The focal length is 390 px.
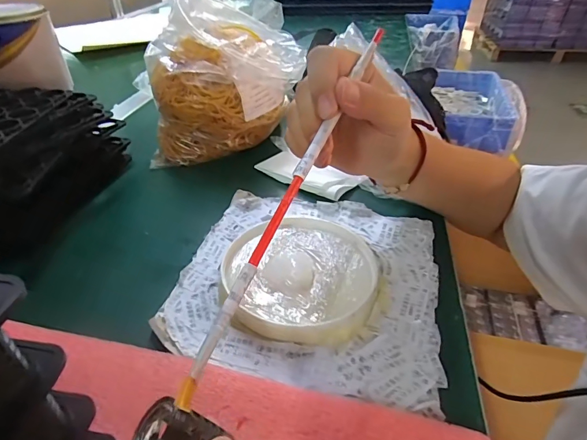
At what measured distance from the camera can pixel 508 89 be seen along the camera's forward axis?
4.923ft

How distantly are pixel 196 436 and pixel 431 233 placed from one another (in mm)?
276

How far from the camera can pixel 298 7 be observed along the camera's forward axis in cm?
119.9

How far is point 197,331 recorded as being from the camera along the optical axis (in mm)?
271

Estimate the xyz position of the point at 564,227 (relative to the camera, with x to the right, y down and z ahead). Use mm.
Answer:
(216, 6, 319)

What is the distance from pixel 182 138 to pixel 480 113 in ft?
4.352

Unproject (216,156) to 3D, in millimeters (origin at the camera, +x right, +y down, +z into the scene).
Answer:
(-93, -77, 466)

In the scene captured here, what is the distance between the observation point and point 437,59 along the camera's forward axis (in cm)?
226.4

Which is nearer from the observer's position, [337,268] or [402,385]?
[402,385]

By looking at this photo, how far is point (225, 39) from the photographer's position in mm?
418

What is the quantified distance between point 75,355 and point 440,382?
23.0 cm

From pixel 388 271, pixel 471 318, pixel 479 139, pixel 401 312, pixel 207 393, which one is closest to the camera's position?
pixel 207 393

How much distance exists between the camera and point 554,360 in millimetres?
709

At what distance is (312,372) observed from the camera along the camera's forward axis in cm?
24.7

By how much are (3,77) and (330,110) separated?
0.476 m

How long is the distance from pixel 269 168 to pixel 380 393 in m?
0.277

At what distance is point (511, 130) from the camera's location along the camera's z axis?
1268mm

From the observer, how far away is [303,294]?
0.937 feet

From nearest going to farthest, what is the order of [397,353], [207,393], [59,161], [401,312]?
[207,393]
[397,353]
[401,312]
[59,161]

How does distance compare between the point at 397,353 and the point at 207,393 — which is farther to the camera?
the point at 397,353

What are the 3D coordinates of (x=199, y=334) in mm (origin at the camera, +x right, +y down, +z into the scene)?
(-66, 80, 270)

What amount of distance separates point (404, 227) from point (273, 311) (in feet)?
0.522
